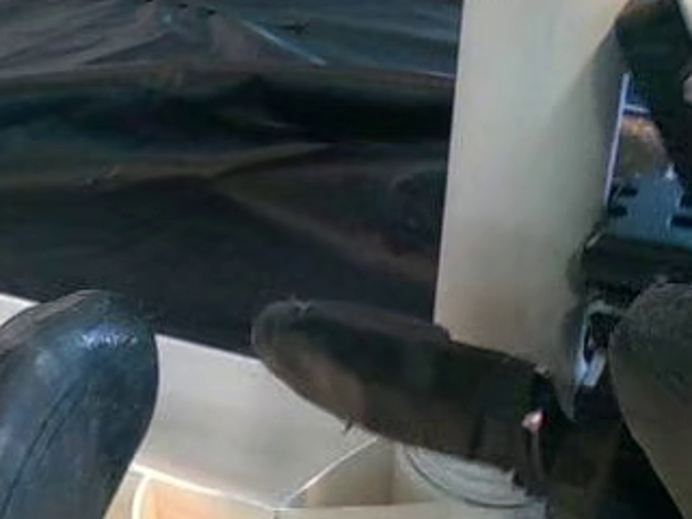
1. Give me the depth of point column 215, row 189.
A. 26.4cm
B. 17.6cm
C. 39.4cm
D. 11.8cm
C
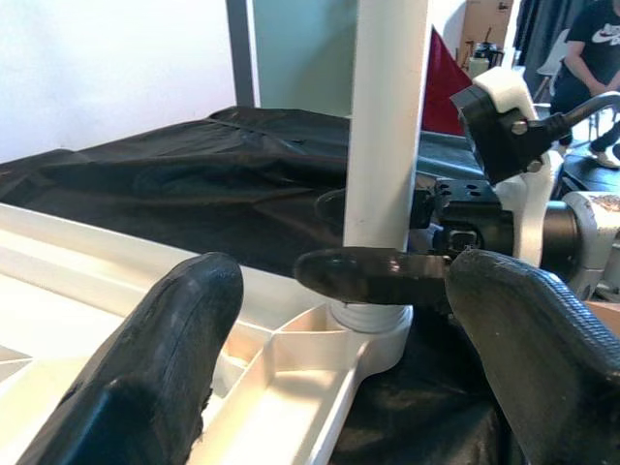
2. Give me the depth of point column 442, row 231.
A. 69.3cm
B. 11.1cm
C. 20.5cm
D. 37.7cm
C
